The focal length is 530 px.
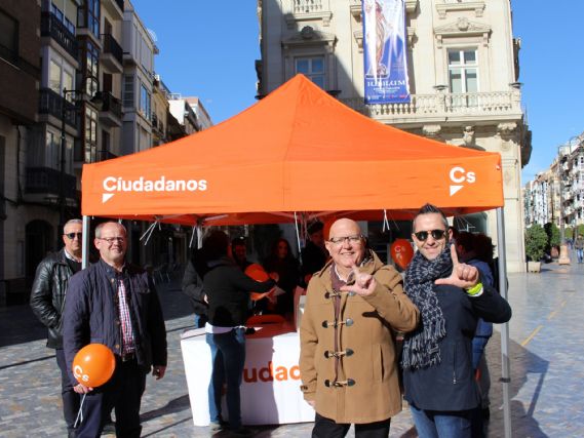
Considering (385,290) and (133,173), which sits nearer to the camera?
(385,290)

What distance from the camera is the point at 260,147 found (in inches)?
197

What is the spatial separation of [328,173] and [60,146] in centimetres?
2309

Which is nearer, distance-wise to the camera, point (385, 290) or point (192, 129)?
point (385, 290)

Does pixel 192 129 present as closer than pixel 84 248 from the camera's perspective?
No

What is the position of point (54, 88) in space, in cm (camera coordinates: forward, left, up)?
(2423, 1064, 586)

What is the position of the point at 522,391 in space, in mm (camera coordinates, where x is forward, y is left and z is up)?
(6133, -2678, -2000)

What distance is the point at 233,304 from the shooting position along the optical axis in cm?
478

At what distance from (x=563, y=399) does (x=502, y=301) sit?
4.01m

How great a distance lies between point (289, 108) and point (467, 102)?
20.7m

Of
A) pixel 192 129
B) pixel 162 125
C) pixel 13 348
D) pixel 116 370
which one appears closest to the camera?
pixel 116 370

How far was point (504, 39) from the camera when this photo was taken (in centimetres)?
2497

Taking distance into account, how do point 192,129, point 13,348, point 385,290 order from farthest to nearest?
point 192,129
point 13,348
point 385,290

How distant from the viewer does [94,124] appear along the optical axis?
94.1ft

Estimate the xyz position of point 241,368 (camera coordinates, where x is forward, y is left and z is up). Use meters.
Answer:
(4.91, 0.46, -1.37)

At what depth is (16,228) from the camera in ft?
70.1

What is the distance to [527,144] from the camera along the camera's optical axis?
32376 millimetres

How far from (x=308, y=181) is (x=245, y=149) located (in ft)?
2.63

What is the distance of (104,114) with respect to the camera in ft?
98.9

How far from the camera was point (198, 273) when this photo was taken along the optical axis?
20.0 feet

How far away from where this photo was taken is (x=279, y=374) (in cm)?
514

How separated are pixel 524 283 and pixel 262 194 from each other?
18.1 m

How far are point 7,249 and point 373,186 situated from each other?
775 inches
